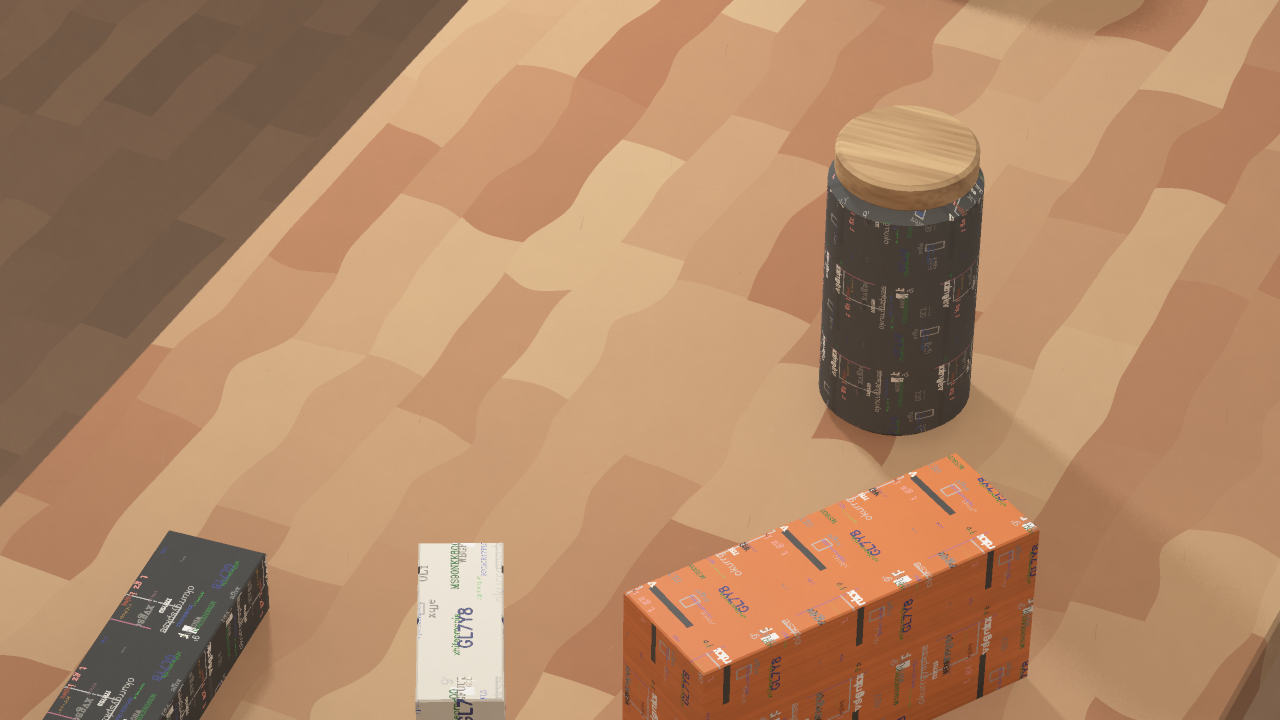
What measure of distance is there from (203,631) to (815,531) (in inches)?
11.00

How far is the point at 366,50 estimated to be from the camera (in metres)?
4.030

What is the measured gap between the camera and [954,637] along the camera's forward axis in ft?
6.561

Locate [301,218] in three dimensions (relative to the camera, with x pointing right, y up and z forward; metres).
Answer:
(-0.175, 0.073, 2.317)

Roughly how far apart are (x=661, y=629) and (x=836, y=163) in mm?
285

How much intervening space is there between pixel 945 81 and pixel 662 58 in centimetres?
15.4

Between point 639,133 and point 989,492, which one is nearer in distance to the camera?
point 989,492

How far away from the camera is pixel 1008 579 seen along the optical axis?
1.999 meters

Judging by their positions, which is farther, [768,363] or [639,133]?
[639,133]

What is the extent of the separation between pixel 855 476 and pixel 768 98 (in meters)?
0.317

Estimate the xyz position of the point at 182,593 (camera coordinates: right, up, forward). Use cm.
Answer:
(-20.8, -10.6, 203.5)

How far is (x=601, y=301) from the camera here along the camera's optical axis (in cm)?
226.4

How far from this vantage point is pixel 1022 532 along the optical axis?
6.526ft

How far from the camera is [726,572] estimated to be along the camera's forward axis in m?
1.966

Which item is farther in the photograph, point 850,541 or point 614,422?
point 614,422

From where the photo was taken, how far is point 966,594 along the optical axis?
1.988 metres

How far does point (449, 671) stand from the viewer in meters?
1.787
